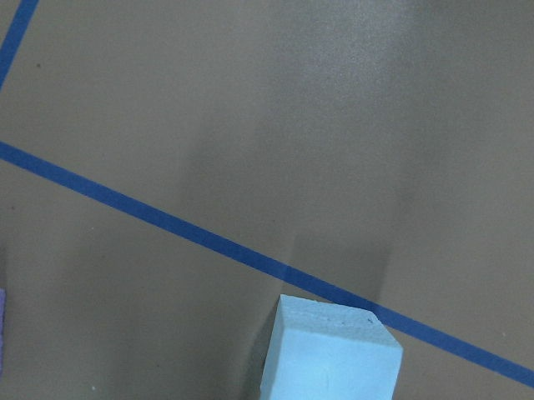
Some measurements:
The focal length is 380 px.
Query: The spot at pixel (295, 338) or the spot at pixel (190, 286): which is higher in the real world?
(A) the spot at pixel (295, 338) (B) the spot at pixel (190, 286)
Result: A
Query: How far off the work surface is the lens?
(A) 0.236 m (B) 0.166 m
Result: A
